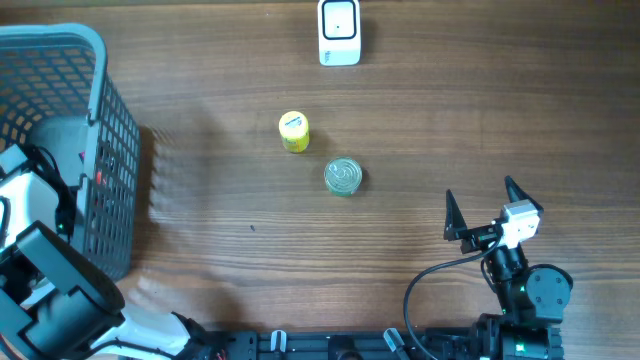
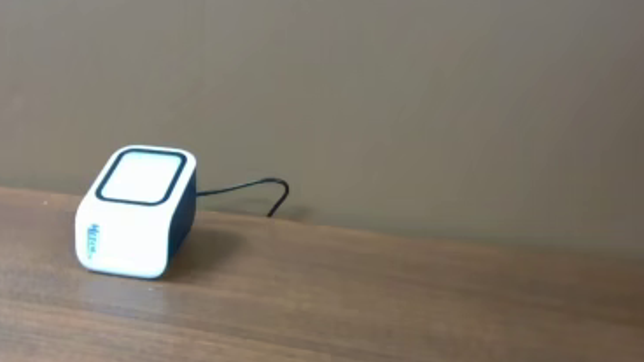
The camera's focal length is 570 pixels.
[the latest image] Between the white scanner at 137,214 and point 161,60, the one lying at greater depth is point 161,60.
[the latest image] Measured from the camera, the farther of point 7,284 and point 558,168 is point 558,168.
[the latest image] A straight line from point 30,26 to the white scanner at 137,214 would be 30 centimeters long.
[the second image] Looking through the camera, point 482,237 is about 65 centimeters away.
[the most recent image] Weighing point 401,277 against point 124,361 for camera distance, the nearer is point 124,361.
